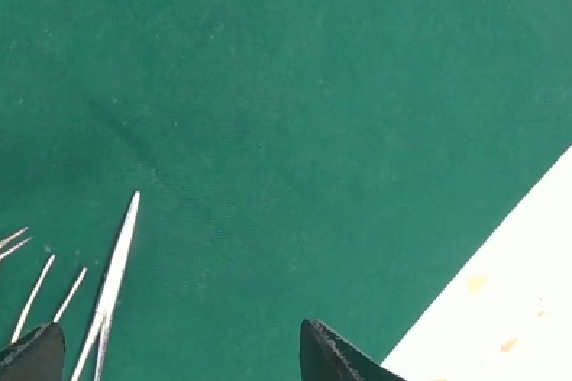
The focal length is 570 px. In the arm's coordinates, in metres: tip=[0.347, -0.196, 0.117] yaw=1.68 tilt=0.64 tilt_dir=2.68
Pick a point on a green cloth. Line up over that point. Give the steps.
Green cloth: pixel (330, 77)
Going straight down, the gripper lands at: (100, 224)
Offset right in the image ≈ 0.109 m
Offset up in the image ≈ 0.059 m
Image right, in the arm's axes = (cos(yaw), sin(yaw)) = (cos(1.68), sin(1.68)) = (-0.109, 0.994)
Image up, in the arm's axes = (-sin(yaw), cos(yaw)) = (-0.994, -0.109)
Move = offset right · image right + offset up · image up = 0.109 · (-0.109, 0.994) + 0.059 · (-0.994, -0.109) = (-0.071, 0.102) m
Goal = tip + move = (0.347, -0.196) + (-0.071, 0.102) = (0.276, -0.094) m
Distance to move = √((-0.071)² + 0.102²) = 0.124 m
Already lined up (within 0.02 m)? 0.124 ≥ 0.02, so no
